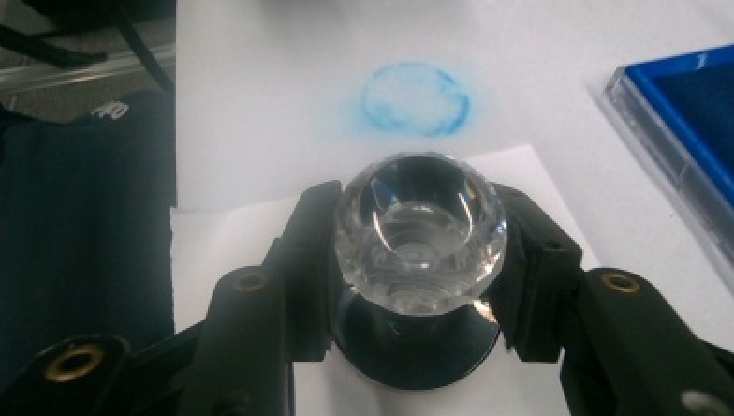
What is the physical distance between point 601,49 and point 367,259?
0.608ft

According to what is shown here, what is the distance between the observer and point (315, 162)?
16.8 centimetres

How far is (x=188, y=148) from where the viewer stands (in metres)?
0.17

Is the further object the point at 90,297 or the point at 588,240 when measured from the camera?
the point at 90,297

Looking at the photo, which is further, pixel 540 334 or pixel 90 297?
pixel 90 297

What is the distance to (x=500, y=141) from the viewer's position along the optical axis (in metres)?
0.17

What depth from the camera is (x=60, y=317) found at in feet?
0.54

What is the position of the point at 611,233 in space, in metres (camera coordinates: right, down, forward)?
(0.091, 0.009, 0.149)

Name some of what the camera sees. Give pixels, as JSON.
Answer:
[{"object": "stamp", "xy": [422, 233]}]

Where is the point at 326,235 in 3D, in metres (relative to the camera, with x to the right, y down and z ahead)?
(-0.008, 0.006, 0.083)

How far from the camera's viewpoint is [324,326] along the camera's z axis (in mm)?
79

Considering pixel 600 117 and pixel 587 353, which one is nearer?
pixel 587 353

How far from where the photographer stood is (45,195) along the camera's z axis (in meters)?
0.20

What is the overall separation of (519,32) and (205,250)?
0.590 feet

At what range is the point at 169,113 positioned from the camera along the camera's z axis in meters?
0.23

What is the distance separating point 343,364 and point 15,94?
136.6 cm

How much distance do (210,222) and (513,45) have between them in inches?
6.42

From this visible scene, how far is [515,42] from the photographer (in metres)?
0.20
